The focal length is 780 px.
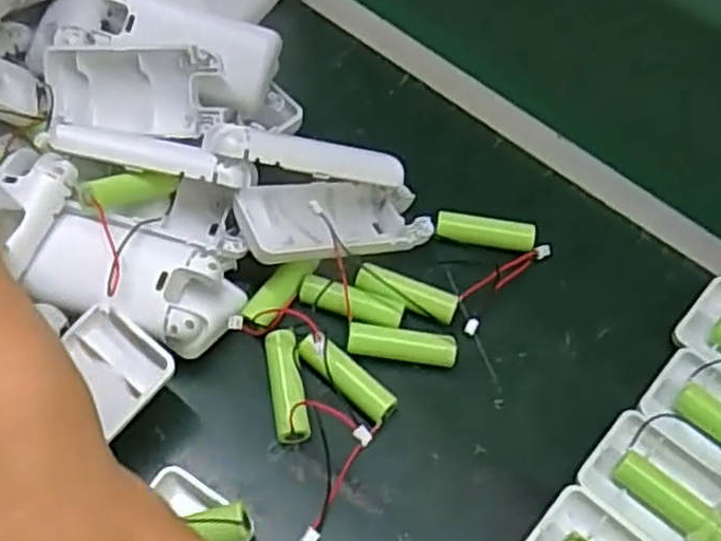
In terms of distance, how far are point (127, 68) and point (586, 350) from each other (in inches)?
10.49

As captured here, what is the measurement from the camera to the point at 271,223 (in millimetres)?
377

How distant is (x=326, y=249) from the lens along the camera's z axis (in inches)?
14.12

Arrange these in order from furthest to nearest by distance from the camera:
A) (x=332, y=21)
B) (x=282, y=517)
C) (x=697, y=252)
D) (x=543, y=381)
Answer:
(x=332, y=21) → (x=697, y=252) → (x=543, y=381) → (x=282, y=517)

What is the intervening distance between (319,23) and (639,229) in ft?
0.762

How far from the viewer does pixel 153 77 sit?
39.3 cm

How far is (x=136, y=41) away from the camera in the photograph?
0.386 metres

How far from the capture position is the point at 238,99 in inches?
15.79

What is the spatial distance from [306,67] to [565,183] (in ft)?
0.545

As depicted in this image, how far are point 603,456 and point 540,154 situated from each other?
178 mm

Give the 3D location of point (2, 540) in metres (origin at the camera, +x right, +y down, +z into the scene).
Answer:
(-0.091, 0.069, 0.198)

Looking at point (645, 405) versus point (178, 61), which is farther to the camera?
point (178, 61)

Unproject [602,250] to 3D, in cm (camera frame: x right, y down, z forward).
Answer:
(12.4, -1.0, 40.4)

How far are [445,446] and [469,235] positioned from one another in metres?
0.110

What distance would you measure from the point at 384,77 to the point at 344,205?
10.9cm

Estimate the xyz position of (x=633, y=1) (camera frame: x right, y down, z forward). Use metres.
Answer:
(0.188, -0.185, 0.540)

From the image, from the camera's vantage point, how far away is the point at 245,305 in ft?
1.185

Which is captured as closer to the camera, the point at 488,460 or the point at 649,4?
the point at 488,460

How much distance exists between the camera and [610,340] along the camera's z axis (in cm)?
37.4

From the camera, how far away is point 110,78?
0.398 metres

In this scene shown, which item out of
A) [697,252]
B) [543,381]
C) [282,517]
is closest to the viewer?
[282,517]

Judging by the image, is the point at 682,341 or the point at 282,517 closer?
the point at 282,517

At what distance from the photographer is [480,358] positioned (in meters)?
0.368
